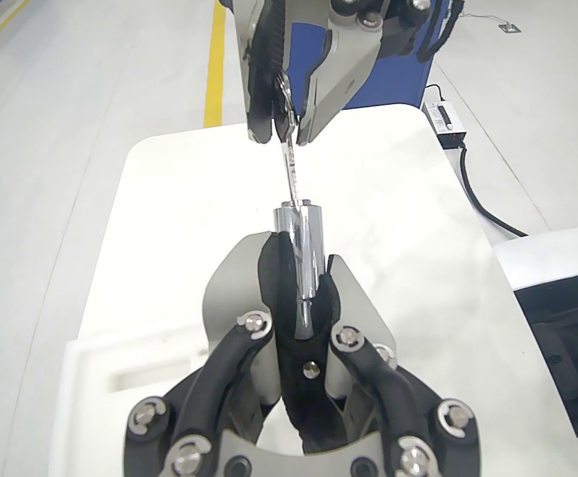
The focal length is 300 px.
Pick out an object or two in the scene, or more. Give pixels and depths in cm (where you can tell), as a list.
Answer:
- lock (304, 239): 10.8 cm
- key (291, 167)

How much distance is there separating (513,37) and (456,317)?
8.198ft

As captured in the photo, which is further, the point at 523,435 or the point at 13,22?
the point at 13,22

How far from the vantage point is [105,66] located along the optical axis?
2155 millimetres

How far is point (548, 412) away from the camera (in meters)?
0.284

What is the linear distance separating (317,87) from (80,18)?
3828 mm

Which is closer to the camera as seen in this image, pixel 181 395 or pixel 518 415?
pixel 181 395

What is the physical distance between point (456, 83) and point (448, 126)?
1.804 feet

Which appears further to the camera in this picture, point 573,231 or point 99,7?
point 99,7

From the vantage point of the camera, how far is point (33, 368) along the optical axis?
1005 millimetres

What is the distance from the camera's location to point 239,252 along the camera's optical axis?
10.9cm

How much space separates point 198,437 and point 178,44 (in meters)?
2.695

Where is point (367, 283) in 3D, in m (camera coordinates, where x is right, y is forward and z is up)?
(0.108, 0.403, -0.062)

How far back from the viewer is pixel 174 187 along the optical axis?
0.552 m

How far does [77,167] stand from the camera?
1.573 meters

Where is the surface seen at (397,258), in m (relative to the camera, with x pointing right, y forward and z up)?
(0.156, 0.420, -0.028)

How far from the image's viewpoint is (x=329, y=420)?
0.105 m

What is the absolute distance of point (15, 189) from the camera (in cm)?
154.6
